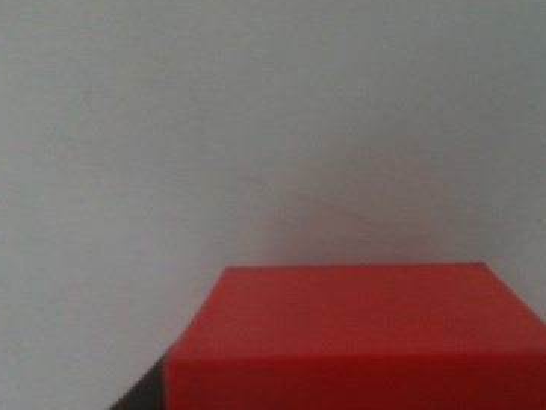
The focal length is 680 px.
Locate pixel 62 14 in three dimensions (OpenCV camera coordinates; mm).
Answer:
(-40, -37, 139)

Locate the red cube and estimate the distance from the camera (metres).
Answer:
(368, 389), 0.092 metres

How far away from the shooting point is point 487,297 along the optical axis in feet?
0.396

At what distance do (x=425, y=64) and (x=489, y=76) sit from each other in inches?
0.53

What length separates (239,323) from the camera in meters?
0.108

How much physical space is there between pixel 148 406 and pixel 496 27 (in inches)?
3.88

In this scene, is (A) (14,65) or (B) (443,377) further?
(A) (14,65)

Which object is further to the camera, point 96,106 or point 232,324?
point 96,106

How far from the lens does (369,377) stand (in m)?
0.092

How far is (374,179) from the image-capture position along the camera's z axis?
0.142 metres

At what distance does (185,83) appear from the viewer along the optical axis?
14.0 centimetres

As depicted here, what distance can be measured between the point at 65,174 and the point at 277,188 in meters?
0.042

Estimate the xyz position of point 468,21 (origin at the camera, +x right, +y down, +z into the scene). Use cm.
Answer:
(4.0, -3.7, 13.7)

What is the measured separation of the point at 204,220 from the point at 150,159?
0.054ft

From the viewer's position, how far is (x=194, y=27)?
0.456 feet

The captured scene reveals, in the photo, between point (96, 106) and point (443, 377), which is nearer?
point (443, 377)

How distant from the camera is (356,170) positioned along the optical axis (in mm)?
142

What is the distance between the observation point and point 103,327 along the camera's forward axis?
0.147 m
